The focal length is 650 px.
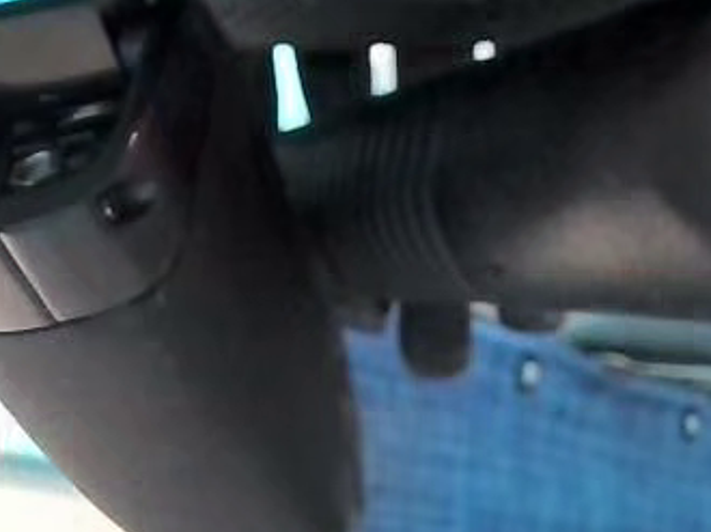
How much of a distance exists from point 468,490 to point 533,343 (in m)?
0.059

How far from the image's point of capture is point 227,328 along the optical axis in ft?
0.207

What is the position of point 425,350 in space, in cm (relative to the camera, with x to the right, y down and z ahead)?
(1.4, 1.7, 13.4)

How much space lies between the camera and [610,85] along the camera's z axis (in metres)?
0.061

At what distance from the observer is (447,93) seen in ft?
0.239

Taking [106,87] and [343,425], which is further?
[343,425]

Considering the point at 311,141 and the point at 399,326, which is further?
the point at 399,326

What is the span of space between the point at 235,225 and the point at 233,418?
0.021 meters

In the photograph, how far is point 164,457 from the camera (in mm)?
69

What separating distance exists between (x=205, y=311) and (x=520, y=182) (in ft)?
0.110

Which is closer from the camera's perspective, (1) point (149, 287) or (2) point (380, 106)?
(1) point (149, 287)

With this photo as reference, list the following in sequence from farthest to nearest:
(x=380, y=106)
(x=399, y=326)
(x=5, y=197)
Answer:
(x=399, y=326) → (x=380, y=106) → (x=5, y=197)

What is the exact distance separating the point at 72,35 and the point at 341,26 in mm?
26

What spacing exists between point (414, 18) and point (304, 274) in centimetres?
3.0

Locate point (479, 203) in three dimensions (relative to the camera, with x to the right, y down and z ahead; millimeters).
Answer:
(13, -7, 68)

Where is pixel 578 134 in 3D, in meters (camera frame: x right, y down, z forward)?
(0.021, -0.013, 0.062)

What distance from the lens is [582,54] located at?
0.209ft

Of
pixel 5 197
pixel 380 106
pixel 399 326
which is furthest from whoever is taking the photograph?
pixel 399 326

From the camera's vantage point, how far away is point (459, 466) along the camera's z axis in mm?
210

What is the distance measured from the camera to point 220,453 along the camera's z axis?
7.0 centimetres

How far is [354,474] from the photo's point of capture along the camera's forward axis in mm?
87

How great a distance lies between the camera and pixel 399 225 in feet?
0.239
